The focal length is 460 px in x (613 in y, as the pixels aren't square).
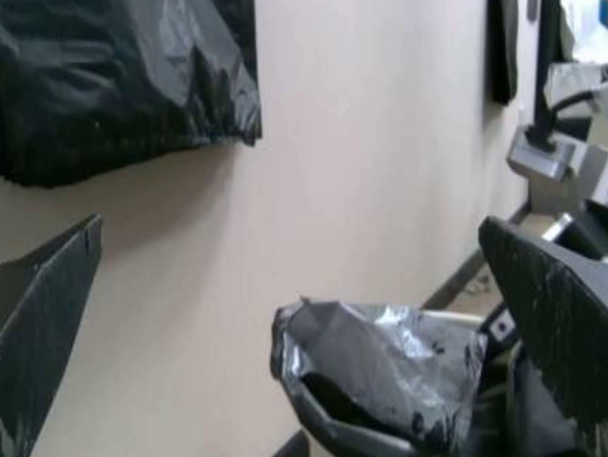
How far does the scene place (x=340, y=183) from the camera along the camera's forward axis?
0.773m

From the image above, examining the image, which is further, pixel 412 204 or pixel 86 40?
pixel 412 204

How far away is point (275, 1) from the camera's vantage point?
1.936ft

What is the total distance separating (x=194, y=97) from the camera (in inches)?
15.74

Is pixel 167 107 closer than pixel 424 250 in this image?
Yes

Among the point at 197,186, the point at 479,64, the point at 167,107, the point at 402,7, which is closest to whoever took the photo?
the point at 167,107

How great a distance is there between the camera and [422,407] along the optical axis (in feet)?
0.919

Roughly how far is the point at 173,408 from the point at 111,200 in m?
0.204

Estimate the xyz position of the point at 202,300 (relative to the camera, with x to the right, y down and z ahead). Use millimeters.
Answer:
(-124, 65, 540)

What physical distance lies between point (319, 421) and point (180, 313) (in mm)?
274

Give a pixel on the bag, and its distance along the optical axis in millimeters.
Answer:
[388,360], 293 millimeters

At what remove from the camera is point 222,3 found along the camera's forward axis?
44.4 centimetres

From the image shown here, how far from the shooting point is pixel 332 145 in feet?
2.429

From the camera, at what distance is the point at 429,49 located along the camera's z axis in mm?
1027

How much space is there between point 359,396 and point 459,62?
104.6 cm

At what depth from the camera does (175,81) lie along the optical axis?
0.374 meters

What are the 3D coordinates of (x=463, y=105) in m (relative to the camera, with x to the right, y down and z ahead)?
(0.415, -0.244, 1.249)

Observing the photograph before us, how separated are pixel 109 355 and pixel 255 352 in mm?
232
